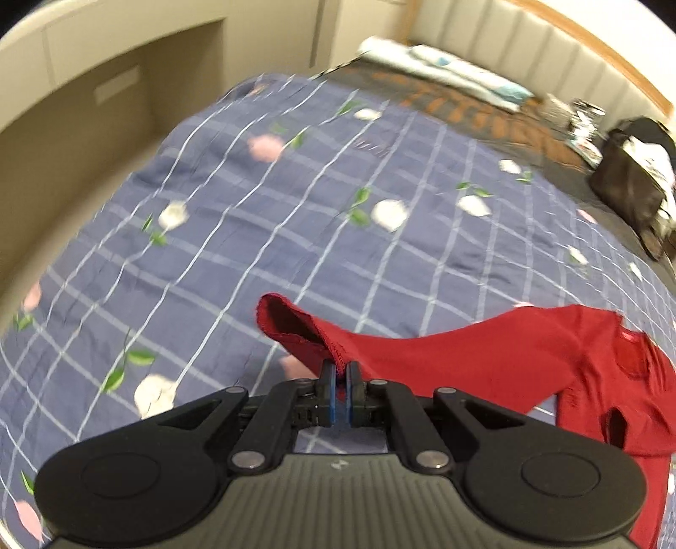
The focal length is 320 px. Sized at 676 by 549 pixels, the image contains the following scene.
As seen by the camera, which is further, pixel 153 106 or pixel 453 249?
pixel 153 106

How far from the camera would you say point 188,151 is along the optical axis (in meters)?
0.40

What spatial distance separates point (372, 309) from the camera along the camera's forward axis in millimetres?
347

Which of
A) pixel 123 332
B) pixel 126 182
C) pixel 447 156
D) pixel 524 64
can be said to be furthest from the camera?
pixel 524 64

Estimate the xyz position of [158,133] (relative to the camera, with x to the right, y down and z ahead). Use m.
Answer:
(-0.915, -0.812, 1.246)

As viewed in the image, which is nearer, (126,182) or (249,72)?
(126,182)

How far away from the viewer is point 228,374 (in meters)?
0.28

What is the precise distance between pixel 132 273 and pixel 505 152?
0.88 meters

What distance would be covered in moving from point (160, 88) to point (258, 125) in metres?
1.13

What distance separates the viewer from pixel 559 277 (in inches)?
16.71

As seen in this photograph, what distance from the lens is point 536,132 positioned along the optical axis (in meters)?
0.89

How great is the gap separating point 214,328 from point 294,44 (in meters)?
1.57

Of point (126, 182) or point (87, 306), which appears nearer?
point (87, 306)

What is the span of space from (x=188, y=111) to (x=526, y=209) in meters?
1.33

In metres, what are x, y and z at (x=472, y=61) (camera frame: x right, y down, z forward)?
(0.656, -1.142, 1.127)

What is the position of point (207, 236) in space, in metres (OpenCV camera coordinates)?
(-0.164, -0.071, 0.362)

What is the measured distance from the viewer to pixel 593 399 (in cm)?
31.5

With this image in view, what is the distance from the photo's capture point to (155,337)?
0.28m

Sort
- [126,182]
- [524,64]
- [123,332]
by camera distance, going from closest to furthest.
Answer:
[123,332] → [126,182] → [524,64]

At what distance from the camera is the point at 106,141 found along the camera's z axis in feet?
3.35

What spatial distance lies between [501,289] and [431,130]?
0.37 m

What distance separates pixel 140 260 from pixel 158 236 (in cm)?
4.2

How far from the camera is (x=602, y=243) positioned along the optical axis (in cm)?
51.5
